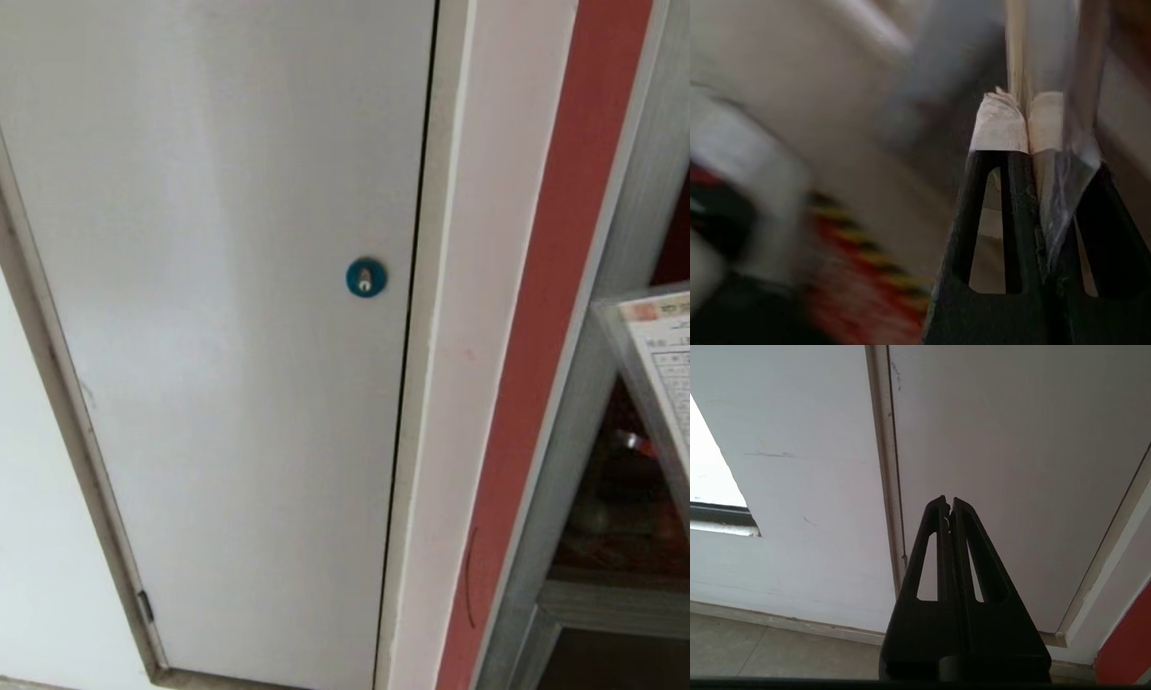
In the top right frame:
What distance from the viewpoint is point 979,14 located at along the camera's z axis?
0.479 metres

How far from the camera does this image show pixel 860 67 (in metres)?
1.345

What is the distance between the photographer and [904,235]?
4.309ft

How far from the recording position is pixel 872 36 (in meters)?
1.303

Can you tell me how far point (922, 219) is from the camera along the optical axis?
4.337 ft

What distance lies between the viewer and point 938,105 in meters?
0.734

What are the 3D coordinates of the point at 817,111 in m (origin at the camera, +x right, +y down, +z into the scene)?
(-0.226, -0.138, 1.321)

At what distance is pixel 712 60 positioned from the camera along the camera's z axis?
130.4 centimetres

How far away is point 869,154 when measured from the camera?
1.322 meters

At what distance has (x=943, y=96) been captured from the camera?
2.293ft
